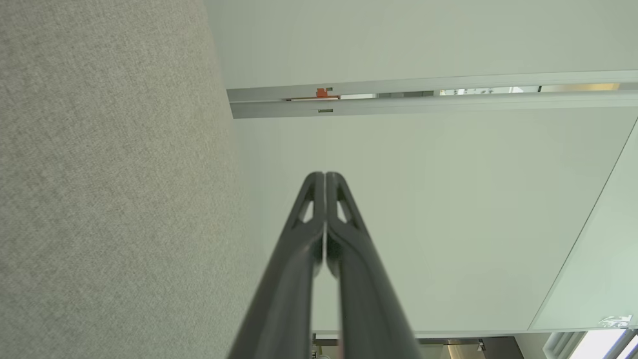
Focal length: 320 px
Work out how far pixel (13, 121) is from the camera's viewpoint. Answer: Roughly 0.136 metres.
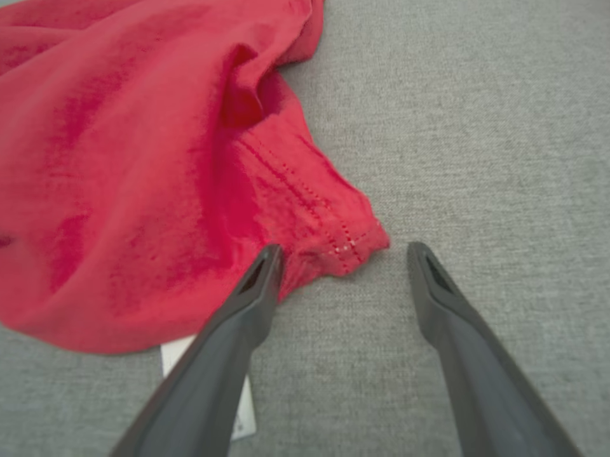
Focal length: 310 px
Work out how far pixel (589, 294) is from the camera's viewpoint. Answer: Roughly 0.083 metres.
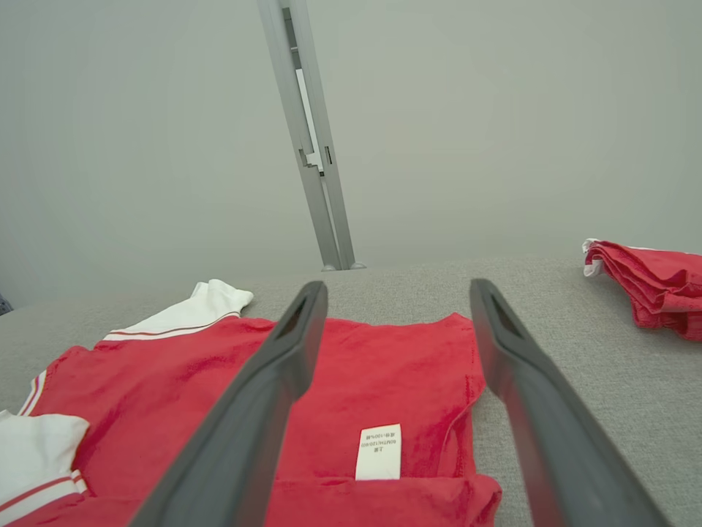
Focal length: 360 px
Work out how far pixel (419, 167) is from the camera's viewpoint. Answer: Roughly 0.710 metres.
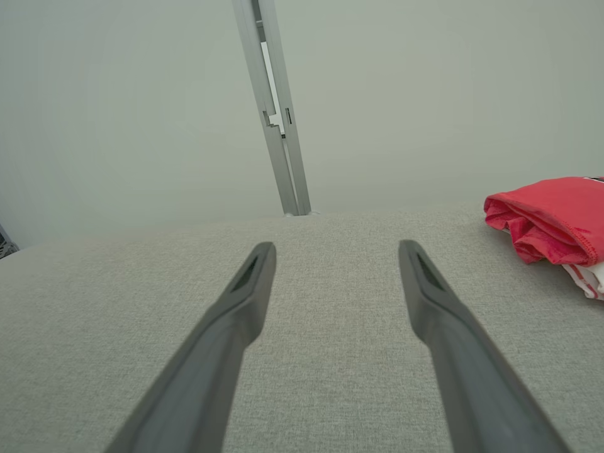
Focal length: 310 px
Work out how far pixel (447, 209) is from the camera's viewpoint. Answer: Roughly 0.437 metres.
